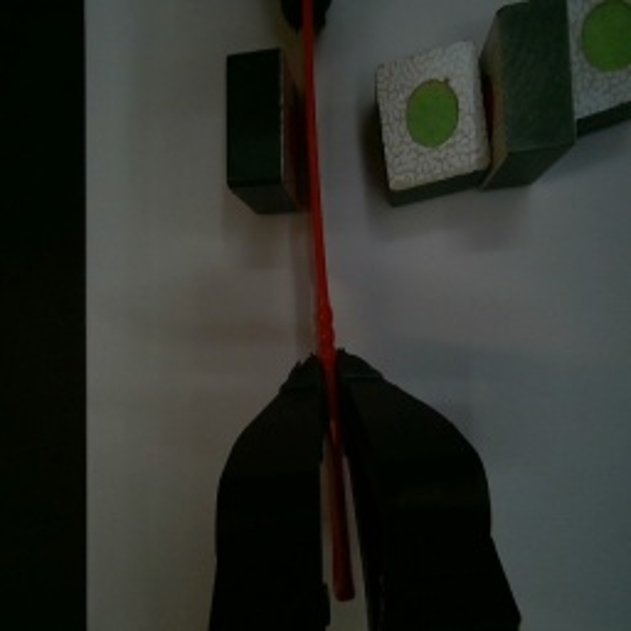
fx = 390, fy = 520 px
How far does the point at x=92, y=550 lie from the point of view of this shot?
0.174 m

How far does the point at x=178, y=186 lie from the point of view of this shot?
0.169 m

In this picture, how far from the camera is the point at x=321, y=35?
0.162 m

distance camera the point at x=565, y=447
0.150 m

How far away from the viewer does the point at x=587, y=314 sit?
0.148 m

